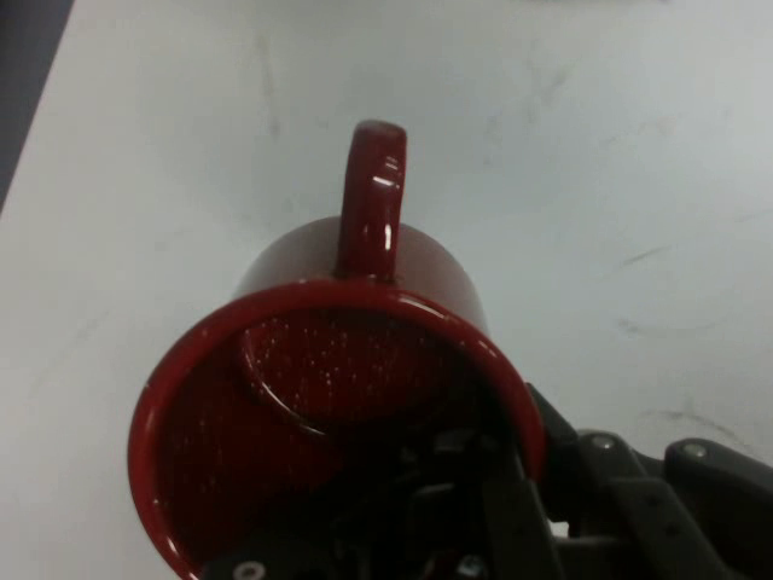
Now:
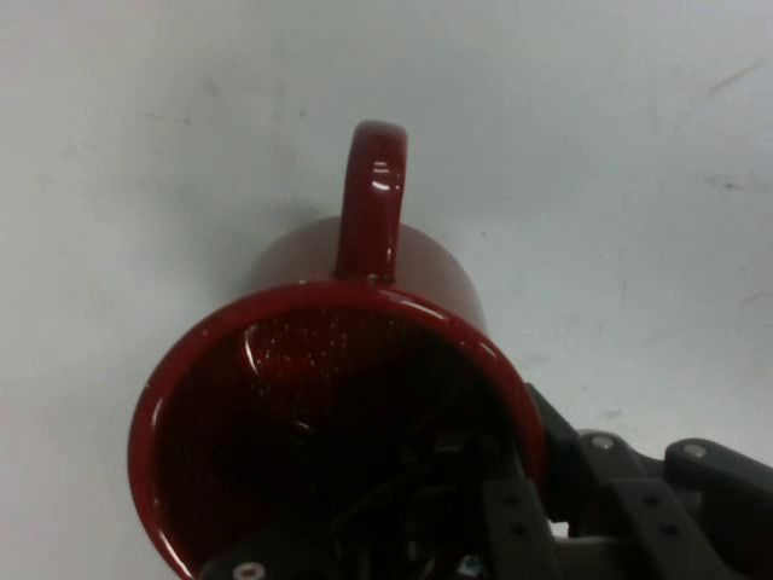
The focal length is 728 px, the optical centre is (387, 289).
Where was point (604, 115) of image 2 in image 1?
[558, 258]
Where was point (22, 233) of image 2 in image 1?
[136, 271]
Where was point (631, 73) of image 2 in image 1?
[579, 233]
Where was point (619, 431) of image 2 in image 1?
hidden
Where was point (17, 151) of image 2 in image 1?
[150, 214]
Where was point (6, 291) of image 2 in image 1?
[112, 311]
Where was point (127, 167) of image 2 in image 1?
[223, 238]
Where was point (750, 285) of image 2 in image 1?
[650, 397]
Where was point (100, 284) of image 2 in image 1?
[182, 317]
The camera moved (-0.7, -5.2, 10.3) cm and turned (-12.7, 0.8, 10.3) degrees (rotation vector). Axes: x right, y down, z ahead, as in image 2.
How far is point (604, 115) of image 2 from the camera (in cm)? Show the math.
In image 1: (558, 258)
Lens distortion: small
Without the rotation = (558, 258) rotated by (12.7, -0.8, -10.3) degrees = (530, 62)
Parallax in x = 530 − 604 = -74 px
Pixels from centre = 530 − 387 = 143 px
Depth = (focal length × move right − pixels from centre × move ahead) ÷ parallax = (728 × (-0.7) − 143 × 10.3) ÷ (-74) = (-509.6 − 1472.9) ÷ (-74) = -1982.5 ÷ (-74) = 26.8 cm
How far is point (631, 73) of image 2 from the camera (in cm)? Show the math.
In image 1: (579, 233)
Lens distortion: small
Without the rotation = (579, 233) rotated by (12.7, -0.8, -10.3) degrees = (549, 32)
Parallax in x = 549 − 631 = -82 px
Pixels from centre = 549 − 387 = 162 px
Depth = (focal length × move right − pixels from centre × move ahead) ÷ parallax = (728 × (-0.7) − 162 × 10.3) ÷ (-82) = (-509.6 − 1668.6) ÷ (-82) = -2178.2 ÷ (-82) = 26.6 cm
